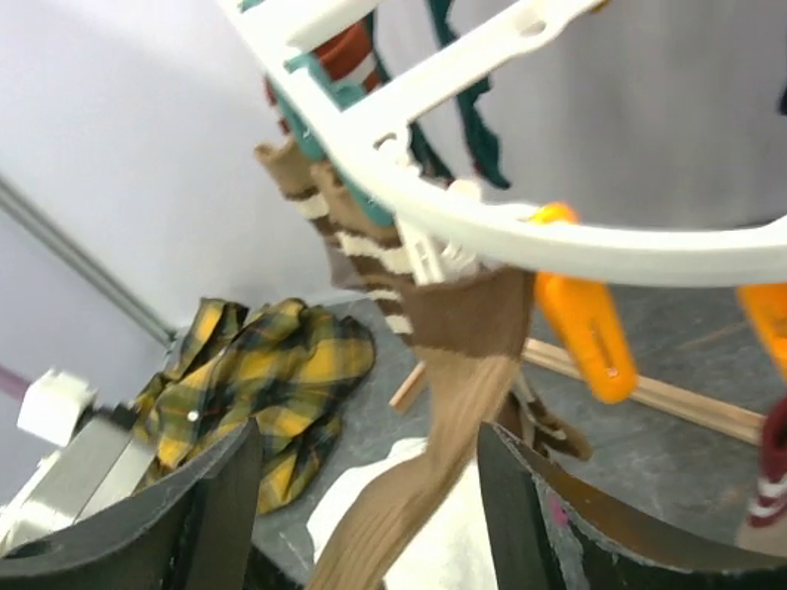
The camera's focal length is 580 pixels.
(1) In the frame, are the jaws right or left of the orange clip at (577, 306)?
Solution: left
(2) Looking through the camera, how would the orange clip at (577, 306) have to move, left/right, up/down and forward/back, to end up at the tan sock at (472, 321)?
Solution: left: 2.7 cm, down: 0.3 cm and forward: 2.1 cm
